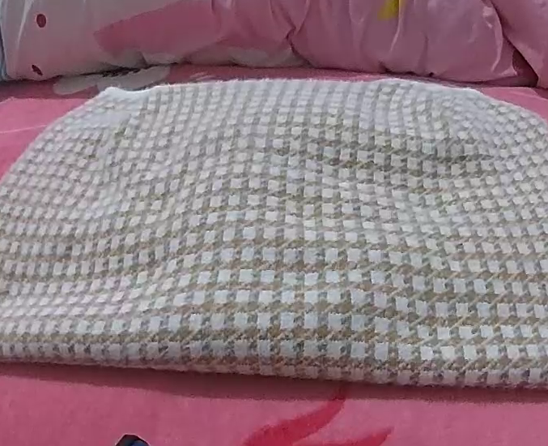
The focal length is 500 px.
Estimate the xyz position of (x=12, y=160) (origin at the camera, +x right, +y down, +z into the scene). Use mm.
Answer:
(-276, -74, 472)

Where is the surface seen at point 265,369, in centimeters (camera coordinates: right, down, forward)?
(-0.5, 7.2, 24.1)

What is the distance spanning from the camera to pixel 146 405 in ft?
0.792

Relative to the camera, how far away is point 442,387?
9.11 inches

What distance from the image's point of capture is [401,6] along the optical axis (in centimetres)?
51.4

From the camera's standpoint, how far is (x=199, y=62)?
0.621 m

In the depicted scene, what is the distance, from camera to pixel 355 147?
32.9 centimetres

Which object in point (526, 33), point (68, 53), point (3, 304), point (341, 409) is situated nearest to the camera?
point (341, 409)

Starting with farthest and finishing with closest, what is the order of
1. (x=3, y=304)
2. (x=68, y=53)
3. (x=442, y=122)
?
1. (x=68, y=53)
2. (x=442, y=122)
3. (x=3, y=304)

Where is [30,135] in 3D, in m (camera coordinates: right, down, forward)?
(-0.282, -0.108, 0.522)

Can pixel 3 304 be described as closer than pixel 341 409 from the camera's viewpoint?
No

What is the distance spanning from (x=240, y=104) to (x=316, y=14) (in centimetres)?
23.9

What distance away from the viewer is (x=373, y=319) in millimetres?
238

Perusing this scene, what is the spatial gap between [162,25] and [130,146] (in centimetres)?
27.3

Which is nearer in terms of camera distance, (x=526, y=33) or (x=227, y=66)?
(x=526, y=33)

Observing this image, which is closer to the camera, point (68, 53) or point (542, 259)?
point (542, 259)

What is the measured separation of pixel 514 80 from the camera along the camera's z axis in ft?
1.732

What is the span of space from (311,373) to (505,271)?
0.122 m

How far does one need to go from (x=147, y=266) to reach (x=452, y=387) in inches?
7.24

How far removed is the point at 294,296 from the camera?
24.8 cm

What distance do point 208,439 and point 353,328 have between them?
90 mm

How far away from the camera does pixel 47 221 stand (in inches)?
12.77

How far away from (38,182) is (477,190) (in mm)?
315
